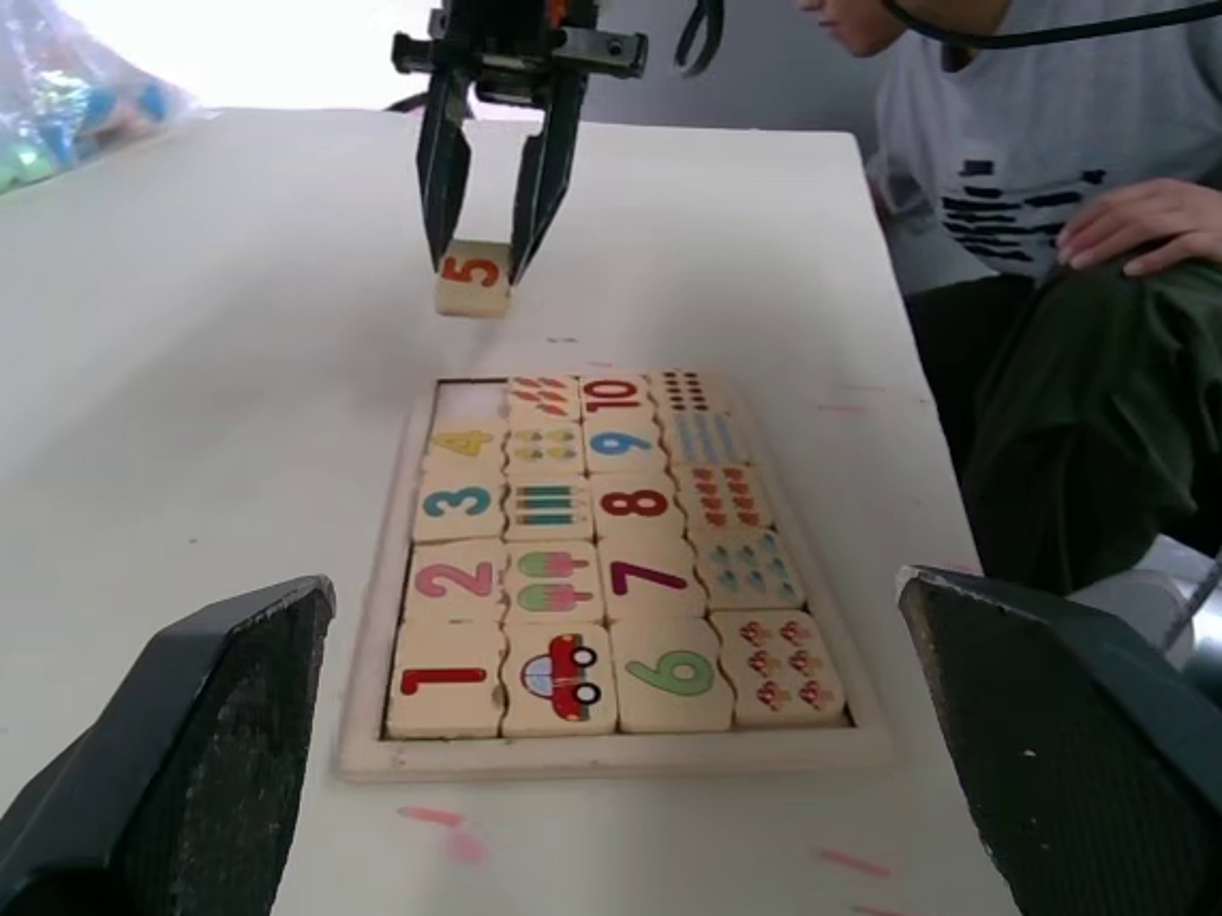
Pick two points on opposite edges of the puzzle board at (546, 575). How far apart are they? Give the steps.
Real size ~ 13.1 cm
Opposite edges: (372, 581), (816, 568)
Apparent size = sqrt((816 - 372)**2 + (581 - 568)**2) = 444 px
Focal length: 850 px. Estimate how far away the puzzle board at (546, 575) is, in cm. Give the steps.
Depth = focal length * real size / apparent size = 850 * 13.1 / 444 = 25.1 cm
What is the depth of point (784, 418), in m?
0.330
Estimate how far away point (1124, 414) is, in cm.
75.5
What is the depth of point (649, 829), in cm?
18.5
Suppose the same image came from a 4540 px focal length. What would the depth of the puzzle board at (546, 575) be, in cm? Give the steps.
Depth = focal length * real size / apparent size = 4540 * 13.1 / 444 = 134.0 cm
